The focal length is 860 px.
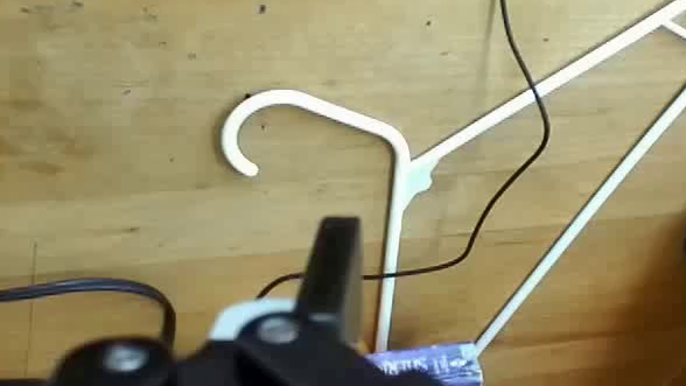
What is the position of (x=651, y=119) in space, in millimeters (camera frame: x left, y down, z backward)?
(-190, -45, -509)

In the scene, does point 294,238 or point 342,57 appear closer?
point 342,57

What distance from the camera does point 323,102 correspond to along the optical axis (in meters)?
0.469

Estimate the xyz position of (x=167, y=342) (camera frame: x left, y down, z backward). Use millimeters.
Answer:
(109, 93, -557)

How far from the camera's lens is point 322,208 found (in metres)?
0.515

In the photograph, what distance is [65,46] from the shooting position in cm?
43.1

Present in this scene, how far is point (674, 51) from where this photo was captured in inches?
18.96

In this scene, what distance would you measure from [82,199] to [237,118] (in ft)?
0.326

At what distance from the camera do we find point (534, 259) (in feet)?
1.853

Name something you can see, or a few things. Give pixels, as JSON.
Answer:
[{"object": "white clothes hanger", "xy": [419, 176]}, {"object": "thin black cord", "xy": [545, 131]}]

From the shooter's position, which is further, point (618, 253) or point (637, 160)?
point (618, 253)

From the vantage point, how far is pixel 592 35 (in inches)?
18.48

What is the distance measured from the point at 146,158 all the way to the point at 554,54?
0.764ft

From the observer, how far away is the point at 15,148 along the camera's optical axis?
46.1 centimetres

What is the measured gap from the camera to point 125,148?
0.470 meters

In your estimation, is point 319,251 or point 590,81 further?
point 590,81

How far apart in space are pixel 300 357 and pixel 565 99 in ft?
1.348

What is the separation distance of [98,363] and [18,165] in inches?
15.14
